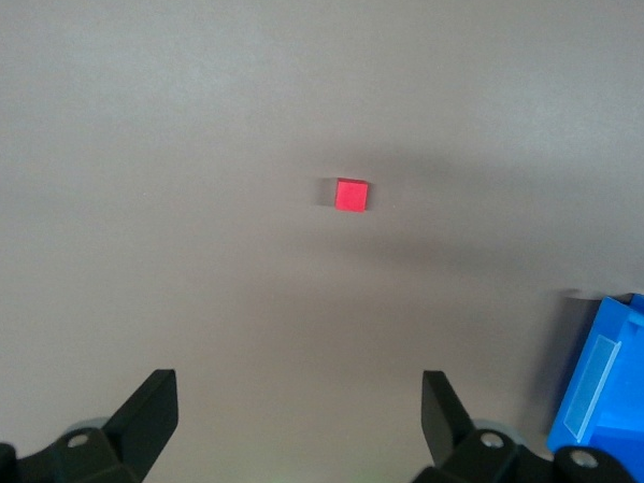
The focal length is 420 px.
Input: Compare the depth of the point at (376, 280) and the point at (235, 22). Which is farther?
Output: point at (376, 280)
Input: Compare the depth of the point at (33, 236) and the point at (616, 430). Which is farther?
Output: point at (616, 430)
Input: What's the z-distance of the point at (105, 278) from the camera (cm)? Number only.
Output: 56.5
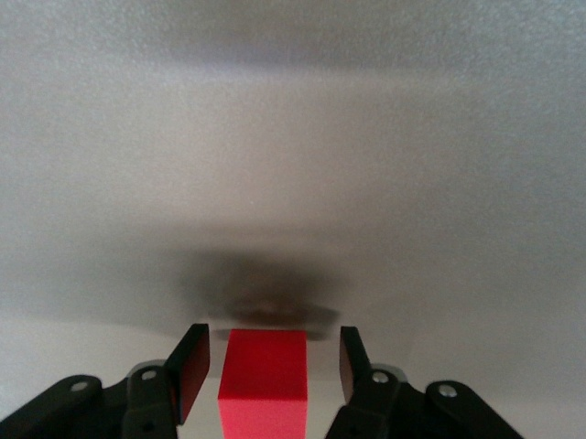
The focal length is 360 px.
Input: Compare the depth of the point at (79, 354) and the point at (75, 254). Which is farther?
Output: point at (79, 354)
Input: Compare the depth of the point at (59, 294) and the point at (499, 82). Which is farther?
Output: point at (59, 294)
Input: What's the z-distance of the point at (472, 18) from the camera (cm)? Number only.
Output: 9.3
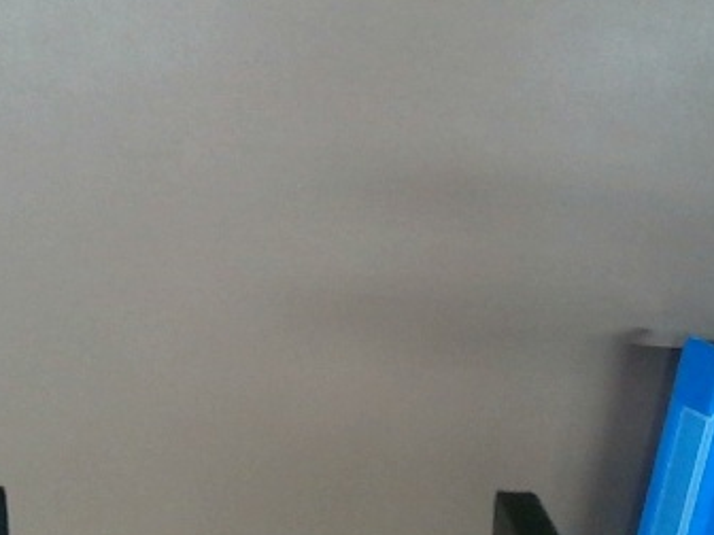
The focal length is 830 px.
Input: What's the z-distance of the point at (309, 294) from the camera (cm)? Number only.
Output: 61.5
